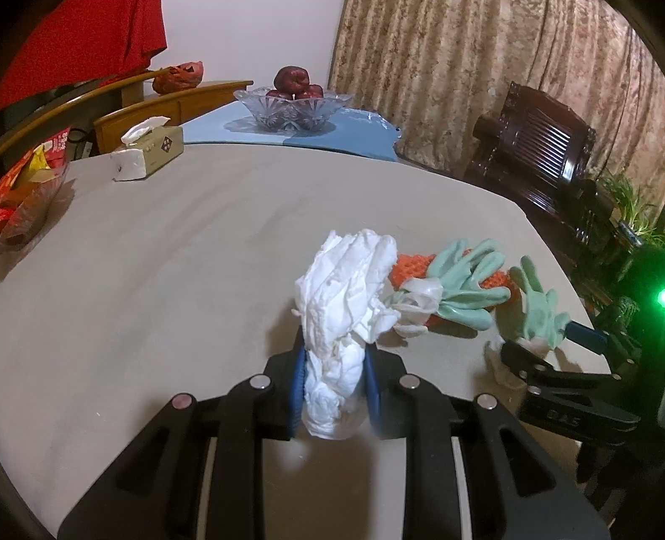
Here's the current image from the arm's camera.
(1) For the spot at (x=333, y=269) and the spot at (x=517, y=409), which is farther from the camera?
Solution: The spot at (x=517, y=409)
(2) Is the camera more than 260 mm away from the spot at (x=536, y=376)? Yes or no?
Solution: No
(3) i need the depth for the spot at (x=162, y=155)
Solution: 325 mm
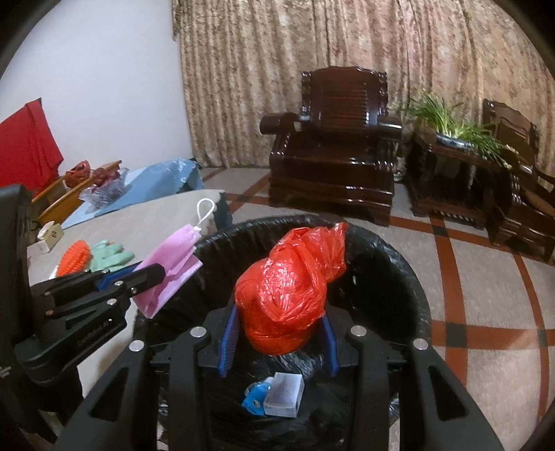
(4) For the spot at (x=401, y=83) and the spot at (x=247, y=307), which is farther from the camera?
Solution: The spot at (x=401, y=83)
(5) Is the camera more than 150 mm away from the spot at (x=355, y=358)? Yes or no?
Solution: No
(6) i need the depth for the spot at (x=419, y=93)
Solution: 1084 mm
